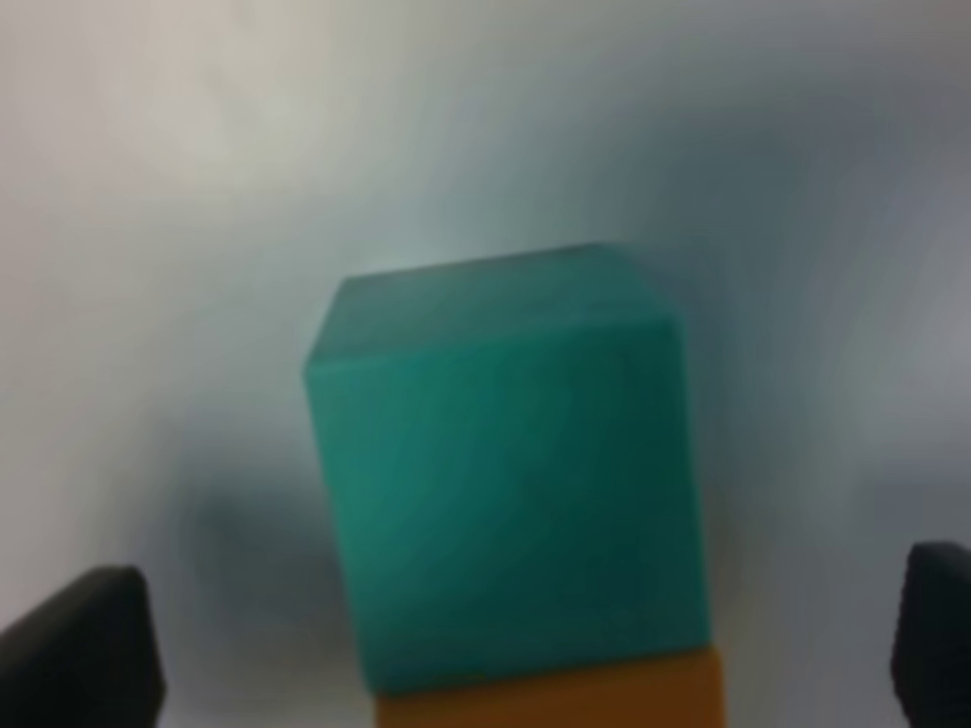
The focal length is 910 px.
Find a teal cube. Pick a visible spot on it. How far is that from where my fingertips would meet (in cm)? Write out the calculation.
Where the fingertips would meet: pixel (518, 604), depth ≈ 12.0 cm
Teal cube: pixel (509, 470), depth ≈ 10.5 cm
Forward = object depth - fingertip depth = 10.5 - 12.0 = -1.5 cm
Right of the fingertips ≈ -0.2 cm
Down from the fingertips ≈ -1.9 cm
Straight-line distance = √(forward² + right² + down²) = √((-1.5)² + (-0.2)² + (-1.9)²) = 2.4 cm
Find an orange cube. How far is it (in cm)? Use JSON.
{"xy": [554, 701], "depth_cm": 11.1}
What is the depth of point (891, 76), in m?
0.14
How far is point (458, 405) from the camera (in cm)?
10.3
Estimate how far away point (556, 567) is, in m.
0.11
